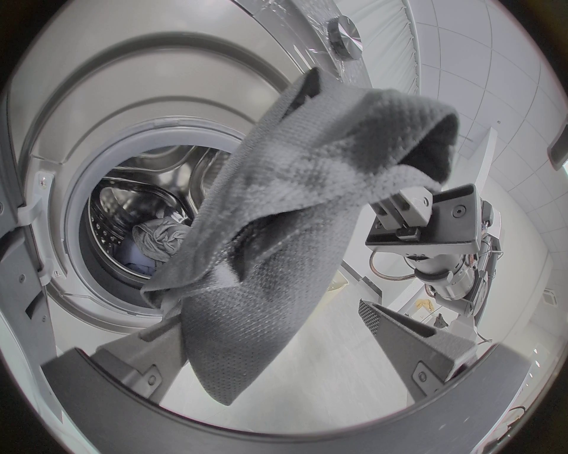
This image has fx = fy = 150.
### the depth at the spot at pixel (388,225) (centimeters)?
It's about 11.8 centimeters away.

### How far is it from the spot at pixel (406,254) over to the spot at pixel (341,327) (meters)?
Straight line: 1.203 meters.

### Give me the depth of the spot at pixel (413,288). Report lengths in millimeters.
1296 millimeters or so.

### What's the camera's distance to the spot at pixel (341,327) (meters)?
Looks like 0.995 meters.

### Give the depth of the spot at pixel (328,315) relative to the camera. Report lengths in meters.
Roughly 1.060 meters from the viewpoint.

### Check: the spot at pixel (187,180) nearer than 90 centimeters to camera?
Yes

